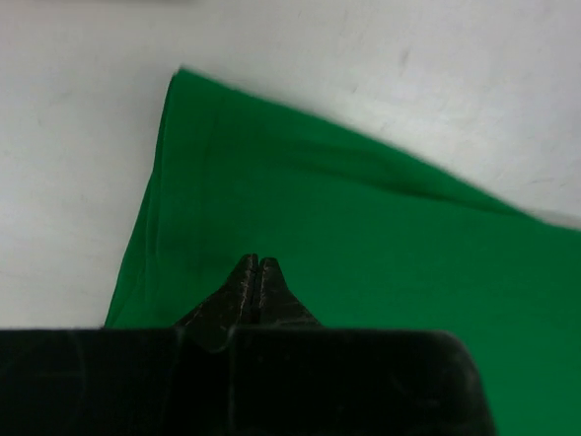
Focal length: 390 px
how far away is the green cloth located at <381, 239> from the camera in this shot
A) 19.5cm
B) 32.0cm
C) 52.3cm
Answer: A
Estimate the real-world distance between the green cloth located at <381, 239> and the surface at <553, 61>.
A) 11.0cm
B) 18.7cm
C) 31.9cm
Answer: A
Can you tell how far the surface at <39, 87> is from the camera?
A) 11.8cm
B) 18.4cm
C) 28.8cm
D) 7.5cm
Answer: B
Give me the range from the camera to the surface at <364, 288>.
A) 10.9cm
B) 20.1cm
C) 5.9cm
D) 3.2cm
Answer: B
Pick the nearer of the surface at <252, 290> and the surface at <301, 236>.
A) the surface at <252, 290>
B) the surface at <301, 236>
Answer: A
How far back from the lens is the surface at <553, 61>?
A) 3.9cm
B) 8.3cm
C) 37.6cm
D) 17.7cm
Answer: D
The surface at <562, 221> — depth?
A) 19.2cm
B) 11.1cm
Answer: A
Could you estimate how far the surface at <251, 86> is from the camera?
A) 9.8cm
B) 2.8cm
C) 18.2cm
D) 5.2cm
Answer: C
